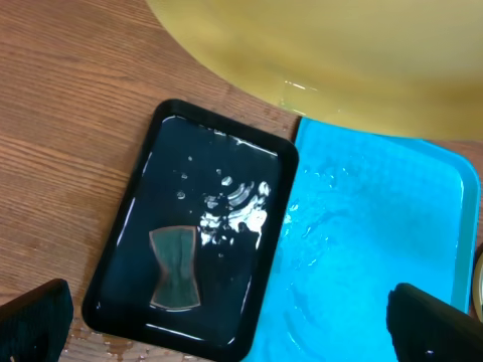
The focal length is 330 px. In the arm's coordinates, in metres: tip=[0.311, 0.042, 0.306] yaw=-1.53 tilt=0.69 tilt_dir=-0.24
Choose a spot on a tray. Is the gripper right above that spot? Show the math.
Tray: at (380, 231)
Going straight down, the gripper lands at: (172, 262)
Gap right in the picture ~ 0.288 m
Gap up in the picture ~ 0.041 m
Picture right, in the arm's axes = (cos(yaw), sin(yaw)) = (cos(-1.53), sin(-1.53)) = (0.041, -0.999)
Picture up, in the arm's axes = (-sin(yaw), cos(yaw)) = (0.999, 0.041)
Move = gap right * picture right + gap up * picture up = 0.288 * (0.041, -0.999) + 0.041 * (0.999, 0.041) = (0.053, -0.286) m
Goal = tip + move = (0.311, 0.042) + (0.053, -0.286) = (0.364, -0.244) m
Distance to move = sqrt(0.053**2 + (-0.286)**2) = 0.291 m
Lined up (within 0.02 m)? 0.291 >= 0.02, so no
